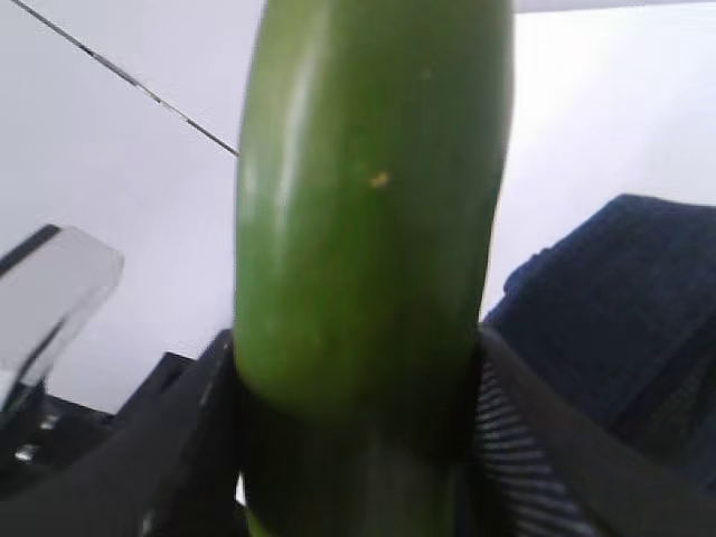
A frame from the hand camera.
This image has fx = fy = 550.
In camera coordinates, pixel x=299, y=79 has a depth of 2.9 inches.
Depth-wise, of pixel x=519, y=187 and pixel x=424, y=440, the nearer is pixel x=424, y=440.
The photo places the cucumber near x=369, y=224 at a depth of 3.1 inches.
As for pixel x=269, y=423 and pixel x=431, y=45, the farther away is pixel x=269, y=423.
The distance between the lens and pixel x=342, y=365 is 3.4 inches.
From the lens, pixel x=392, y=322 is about 3.3 inches away.
